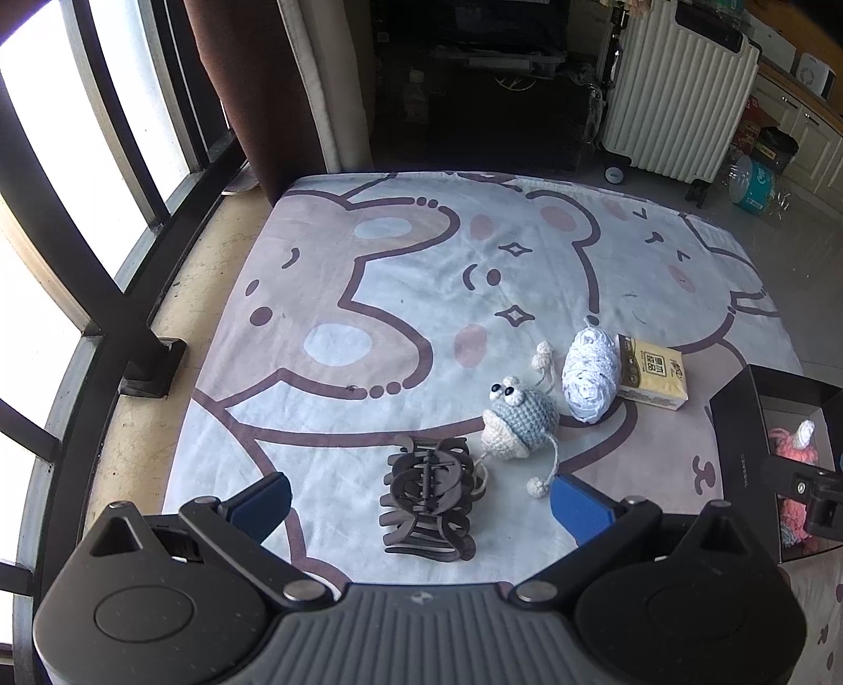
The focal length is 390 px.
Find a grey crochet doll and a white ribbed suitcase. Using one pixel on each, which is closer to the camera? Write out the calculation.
Grey crochet doll: at (522, 419), depth ≈ 26.1 cm
White ribbed suitcase: at (677, 98), depth ≈ 56.7 cm
Compare the depths: 26.1 < 56.7
Answer: grey crochet doll
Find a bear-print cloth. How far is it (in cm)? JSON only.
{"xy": [384, 298], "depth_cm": 37.6}
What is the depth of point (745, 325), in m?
0.368
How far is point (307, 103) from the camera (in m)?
0.376
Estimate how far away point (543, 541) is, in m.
0.261
